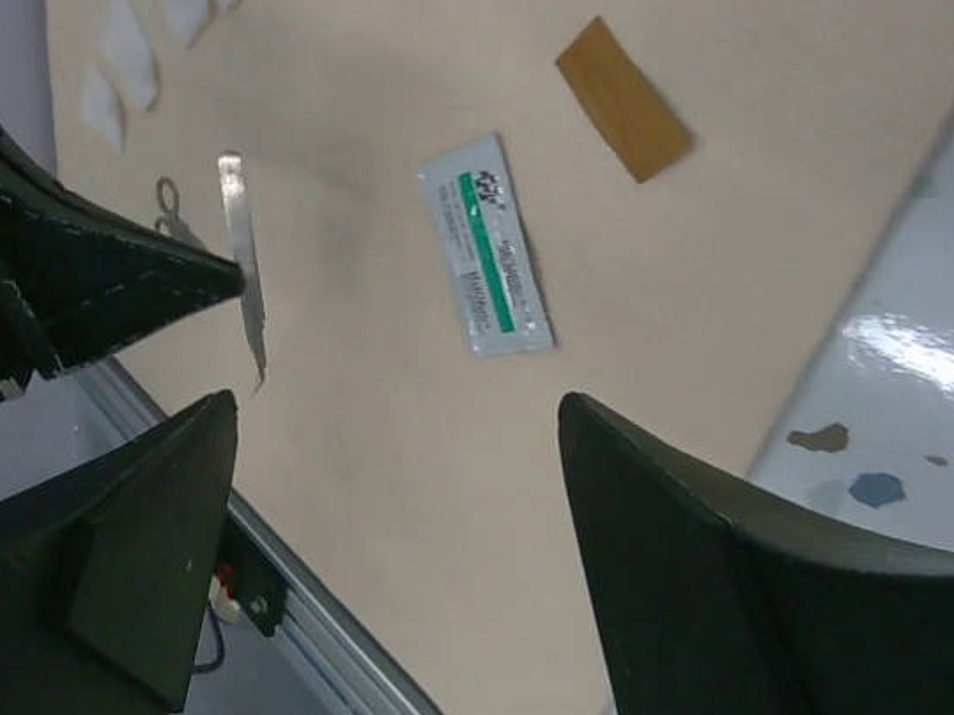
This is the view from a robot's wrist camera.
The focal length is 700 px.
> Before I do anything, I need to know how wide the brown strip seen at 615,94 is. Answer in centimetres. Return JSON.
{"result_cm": 2.3}
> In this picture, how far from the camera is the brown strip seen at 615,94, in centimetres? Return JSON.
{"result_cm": 24.5}
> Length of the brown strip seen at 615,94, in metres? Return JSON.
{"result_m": 0.057}
